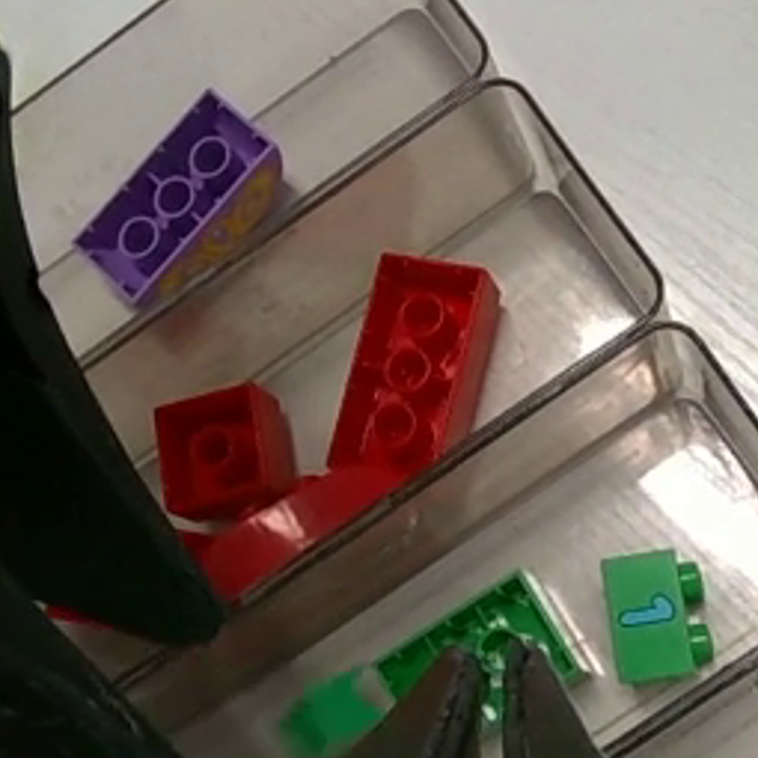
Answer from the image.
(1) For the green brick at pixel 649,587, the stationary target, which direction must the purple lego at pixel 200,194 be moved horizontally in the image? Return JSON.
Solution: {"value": "right"}
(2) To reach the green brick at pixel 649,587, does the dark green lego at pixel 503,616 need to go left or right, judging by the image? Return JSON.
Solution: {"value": "right"}
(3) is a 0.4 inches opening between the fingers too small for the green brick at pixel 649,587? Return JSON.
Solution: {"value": true}
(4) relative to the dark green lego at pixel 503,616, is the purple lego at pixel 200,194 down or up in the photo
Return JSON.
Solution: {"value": "up"}
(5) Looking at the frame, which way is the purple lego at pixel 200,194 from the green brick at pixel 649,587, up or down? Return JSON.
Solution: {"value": "up"}
